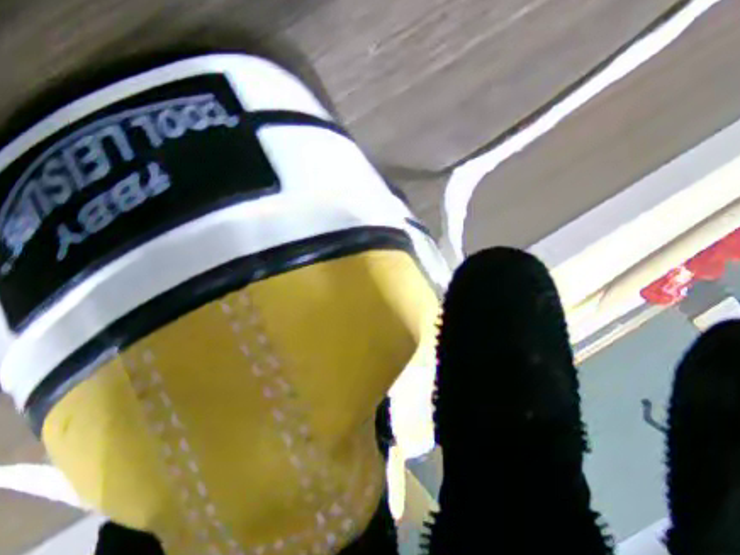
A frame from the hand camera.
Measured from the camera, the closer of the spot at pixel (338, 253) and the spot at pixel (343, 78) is the spot at pixel (338, 253).
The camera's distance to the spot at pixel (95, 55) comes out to 10.6 centimeters.
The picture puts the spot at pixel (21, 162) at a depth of 10.6 centimeters.
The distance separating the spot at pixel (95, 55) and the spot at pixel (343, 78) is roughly 4.6 centimeters.
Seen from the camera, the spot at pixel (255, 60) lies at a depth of 11.6 centimeters.
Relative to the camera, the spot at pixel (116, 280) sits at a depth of 10.1 centimeters.
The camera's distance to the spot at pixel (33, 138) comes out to 10.6 centimeters.
